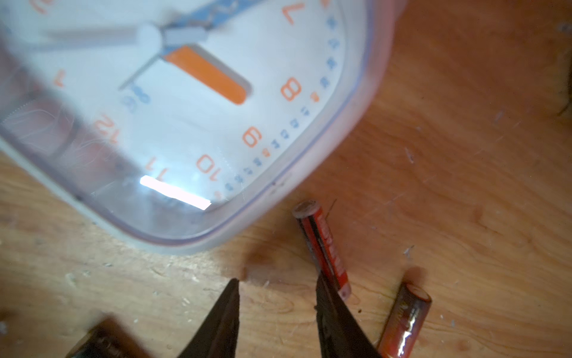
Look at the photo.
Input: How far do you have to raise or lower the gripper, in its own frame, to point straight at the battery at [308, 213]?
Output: Up by 3.4cm
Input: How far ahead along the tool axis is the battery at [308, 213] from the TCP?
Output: About 1.0cm
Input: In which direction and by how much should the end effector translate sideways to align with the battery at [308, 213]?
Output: Right by 1.2cm
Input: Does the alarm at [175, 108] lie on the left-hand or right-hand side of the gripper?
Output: Left
